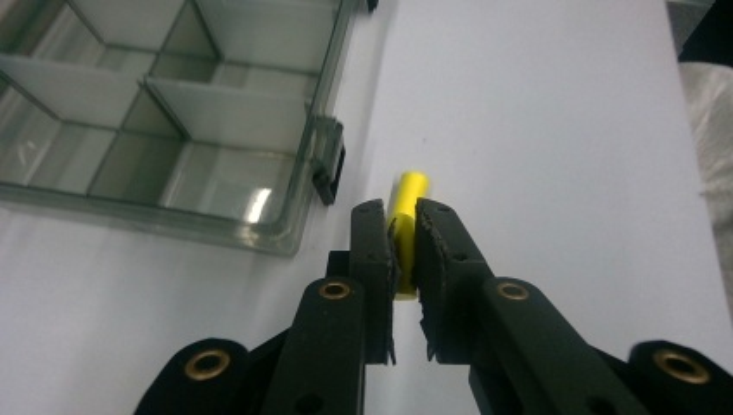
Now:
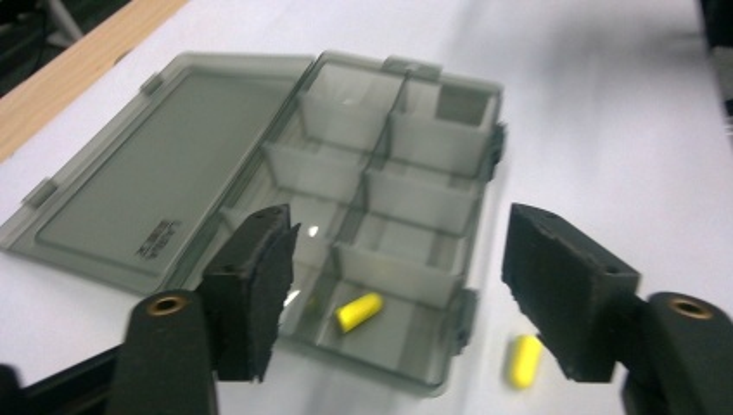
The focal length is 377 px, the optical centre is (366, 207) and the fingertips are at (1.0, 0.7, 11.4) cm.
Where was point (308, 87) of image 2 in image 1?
out of view
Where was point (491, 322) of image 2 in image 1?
[375, 167]
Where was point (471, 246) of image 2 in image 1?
[329, 67]
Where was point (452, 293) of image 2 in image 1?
[305, 127]
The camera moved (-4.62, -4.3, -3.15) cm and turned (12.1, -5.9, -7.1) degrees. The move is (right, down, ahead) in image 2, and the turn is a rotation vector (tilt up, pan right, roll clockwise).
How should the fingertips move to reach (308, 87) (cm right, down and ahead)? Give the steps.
Match in image 1: out of view, so can't triangulate
Depth by eye ≈ 26.9 cm
Right of the camera = (x − centre x) × depth / focal length = (308 − 366) × 26.9 / 377 = -4.1 cm
Down from the camera = (y − centre y) × depth / focal length = (87 − 207) × 26.9 / 377 = -8.6 cm
Offset = (right, down, depth) − fingertips = (-4.1, -8.6, 26.9) − (1.0, 0.7, 11.4) = (-5.1, -9.3, 15.5) cm
Would the fingertips close on that exact spot? no
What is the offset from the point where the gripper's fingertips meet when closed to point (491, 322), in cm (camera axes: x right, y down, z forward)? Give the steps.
Match in image 1: (375, 167)
Lens distortion: small
Corrected for the turn = (375, 167) rotated by (-12.1, 5.9, 7.1) degrees = (414, 251)
Disparity in x = 414 − 491 = -77 px
Pixels from centre = 414 − 366 = 48 px
Depth = (focal length × move right − pixels from centre × move ahead) / disparity = (377 × (-4.62) − 48 × (-3.15)) / (-77) = (-1741.74 − (-151.2)) / (-77) = -1590.54 / (-77) = 20.7 cm
Right of the camera = (x − centre x) × depth / focal length = (491 − 366) × 20.7 / 377 = 6.9 cm
Down from the camera = (y − centre y) × depth / focal length = (322 − 207) × 20.7 / 377 = 6.3 cm
Offset = (right, down, depth) − fingertips = (6.9, 6.3, 20.7) − (1.0, 0.7, 11.4) = (5.9, 5.6, 9.3) cm
Would the fingertips close on that exact spot? no
